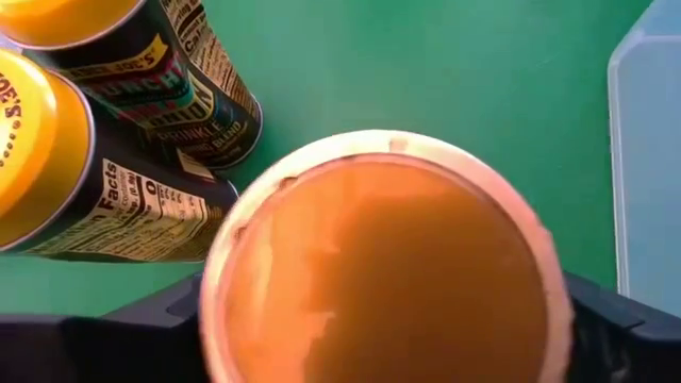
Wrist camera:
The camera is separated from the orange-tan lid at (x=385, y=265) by 6 centimeters.
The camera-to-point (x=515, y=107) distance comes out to 18 centimeters.
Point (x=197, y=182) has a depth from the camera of 14 centimeters.
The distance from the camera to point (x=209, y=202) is 14 centimeters.
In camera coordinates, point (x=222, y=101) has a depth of 14 centimeters.
